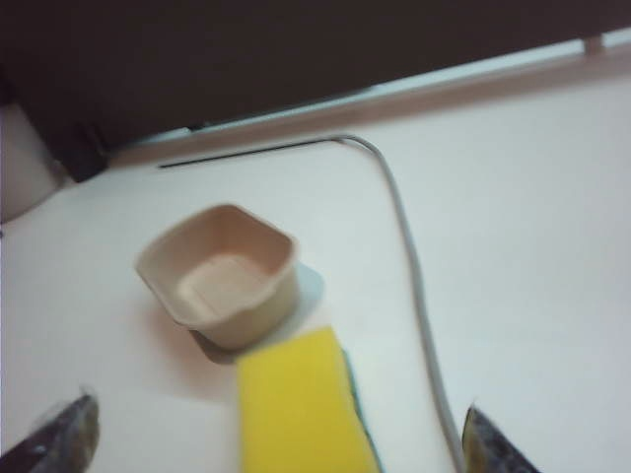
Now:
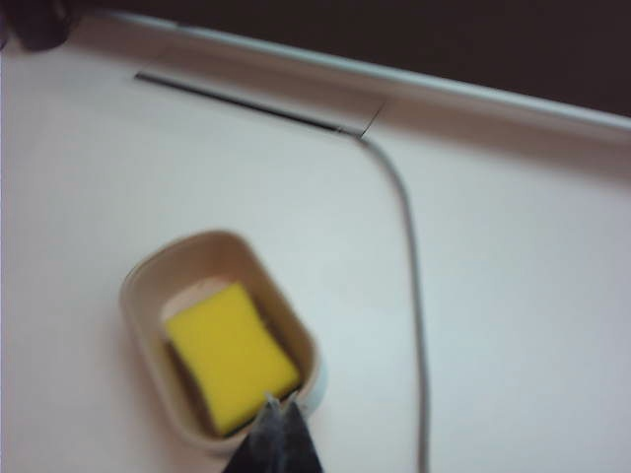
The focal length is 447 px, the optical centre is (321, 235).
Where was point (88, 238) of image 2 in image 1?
[122, 267]
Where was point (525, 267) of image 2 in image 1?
[494, 162]
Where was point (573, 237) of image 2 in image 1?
[535, 131]
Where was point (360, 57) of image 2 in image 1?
[327, 90]
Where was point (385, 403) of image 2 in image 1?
[377, 285]
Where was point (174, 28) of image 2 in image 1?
[188, 134]
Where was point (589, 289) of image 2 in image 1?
[557, 156]
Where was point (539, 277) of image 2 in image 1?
[508, 164]
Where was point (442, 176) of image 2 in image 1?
[410, 136]
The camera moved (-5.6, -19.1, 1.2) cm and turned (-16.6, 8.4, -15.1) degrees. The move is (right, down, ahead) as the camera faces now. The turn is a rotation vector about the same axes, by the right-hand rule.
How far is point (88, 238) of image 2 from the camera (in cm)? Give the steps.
Match in image 1: (122, 267)
Lens distortion: small
Without the rotation = (122, 267) rotated by (16.6, -8.4, 15.1) degrees = (44, 64)
Parallax in y = 64 - 238 = -174 px
Pixels from centre = 64 - 235 = -171 px
Depth = (focal length × move down - pixels from centre × move ahead) / parallax = (447 × (-19.1) - (-171) × 1.2) / (-174) = (-8537.7 - (-205.2)) / (-174) = -8332.5 / (-174) = 47.9 cm
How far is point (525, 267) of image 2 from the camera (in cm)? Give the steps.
Match in image 1: (494, 162)
Lens distortion: small
Without the rotation = (494, 162) rotated by (16.6, -8.4, 15.1) degrees = (463, 70)
Parallax in y = 70 - 267 = -197 px
Pixels from centre = 70 - 235 = -165 px
Depth = (focal length × move down - pixels from centre × move ahead) / parallax = (447 × (-19.1) - (-165) × 1.2) / (-197) = (-8537.7 - (-198)) / (-197) = -8339.7 / (-197) = 42.3 cm
